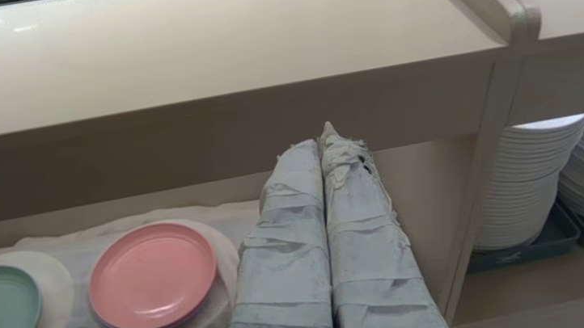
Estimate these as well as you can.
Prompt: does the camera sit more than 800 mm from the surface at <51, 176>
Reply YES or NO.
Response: NO

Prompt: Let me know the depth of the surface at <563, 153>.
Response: Around 762 mm

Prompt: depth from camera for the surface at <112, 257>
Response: Around 816 mm

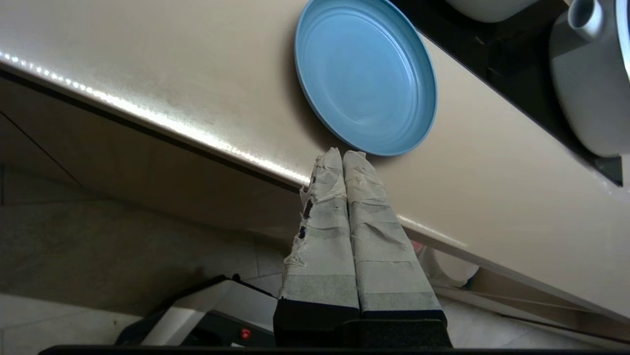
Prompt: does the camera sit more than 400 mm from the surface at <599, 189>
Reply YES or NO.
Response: YES

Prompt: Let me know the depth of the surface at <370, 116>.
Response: Around 366 mm

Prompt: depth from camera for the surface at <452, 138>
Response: Around 446 mm

